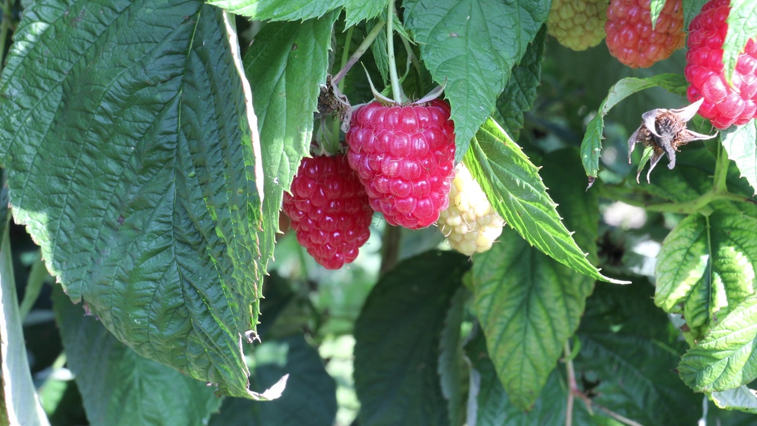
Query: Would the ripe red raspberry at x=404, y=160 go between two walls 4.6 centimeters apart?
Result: Yes.
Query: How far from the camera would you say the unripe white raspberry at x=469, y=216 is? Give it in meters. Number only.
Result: 0.204
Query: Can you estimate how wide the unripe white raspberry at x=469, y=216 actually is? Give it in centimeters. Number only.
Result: 1.3
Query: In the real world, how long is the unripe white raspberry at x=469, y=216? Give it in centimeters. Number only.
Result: 1.9
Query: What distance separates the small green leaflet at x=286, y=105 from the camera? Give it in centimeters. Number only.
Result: 18.5
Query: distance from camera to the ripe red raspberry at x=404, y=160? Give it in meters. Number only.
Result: 0.188
